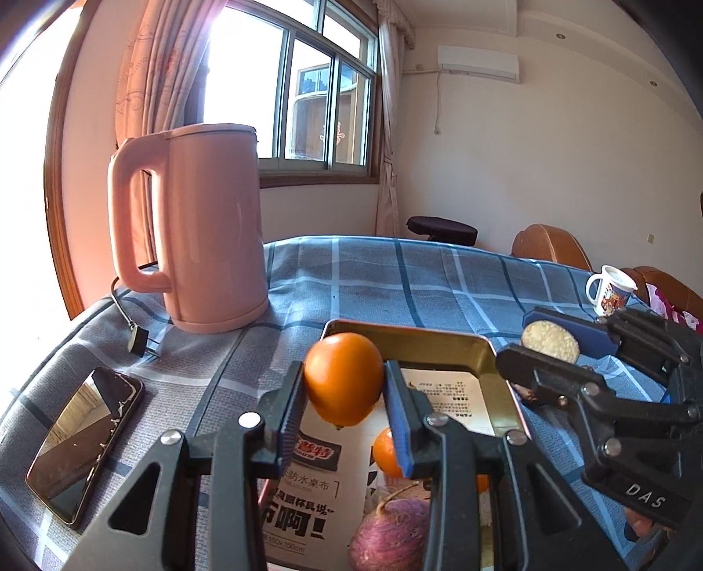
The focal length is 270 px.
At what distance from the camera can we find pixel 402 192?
245.1 centimetres

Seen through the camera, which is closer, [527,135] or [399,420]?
[399,420]

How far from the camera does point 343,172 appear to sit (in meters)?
1.81

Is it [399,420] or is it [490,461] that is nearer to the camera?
[490,461]

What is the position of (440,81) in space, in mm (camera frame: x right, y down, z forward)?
(919, -2086, 1793)

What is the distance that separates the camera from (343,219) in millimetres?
1925

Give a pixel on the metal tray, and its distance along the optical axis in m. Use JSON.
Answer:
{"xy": [489, 352], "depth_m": 0.209}

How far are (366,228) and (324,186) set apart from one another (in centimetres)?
76.8

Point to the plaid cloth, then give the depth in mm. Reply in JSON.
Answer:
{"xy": [416, 280], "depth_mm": 393}

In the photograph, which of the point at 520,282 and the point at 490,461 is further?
the point at 520,282

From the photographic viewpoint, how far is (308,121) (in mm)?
1438

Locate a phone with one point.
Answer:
(83, 443)

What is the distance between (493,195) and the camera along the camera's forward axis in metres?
2.05

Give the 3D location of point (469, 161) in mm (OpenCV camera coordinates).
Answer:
(1152, -1278, 2031)

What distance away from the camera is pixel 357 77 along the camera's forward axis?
169.0 centimetres

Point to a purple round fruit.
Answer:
[391, 534]

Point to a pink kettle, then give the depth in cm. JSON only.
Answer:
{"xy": [205, 229], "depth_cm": 24.2}

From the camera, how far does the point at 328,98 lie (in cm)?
146.8

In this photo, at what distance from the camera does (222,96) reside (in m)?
0.85

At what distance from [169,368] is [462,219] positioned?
101.44 inches

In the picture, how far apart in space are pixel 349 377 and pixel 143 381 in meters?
0.22

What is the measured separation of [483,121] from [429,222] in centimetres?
116.5
